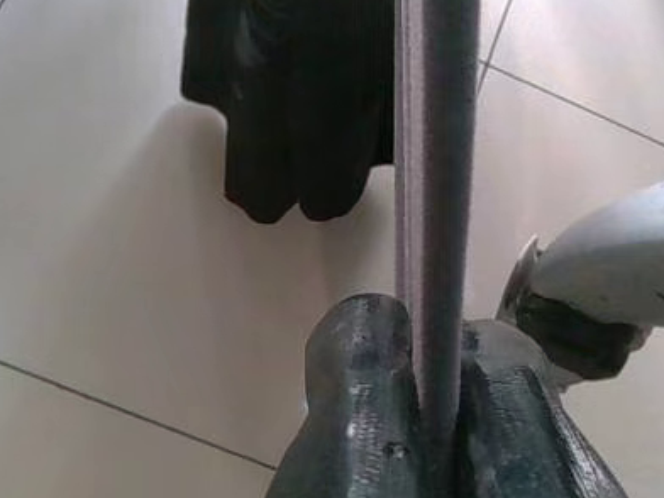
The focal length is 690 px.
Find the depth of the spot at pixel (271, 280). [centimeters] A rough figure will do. About 83 cm
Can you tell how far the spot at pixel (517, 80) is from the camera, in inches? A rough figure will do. About 36 in
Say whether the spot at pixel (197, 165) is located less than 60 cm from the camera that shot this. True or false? False
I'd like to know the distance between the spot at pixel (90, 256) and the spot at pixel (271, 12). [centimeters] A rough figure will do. About 45 cm
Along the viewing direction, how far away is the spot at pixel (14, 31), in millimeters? About 842 mm
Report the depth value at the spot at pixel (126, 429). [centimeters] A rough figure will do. About 76 cm
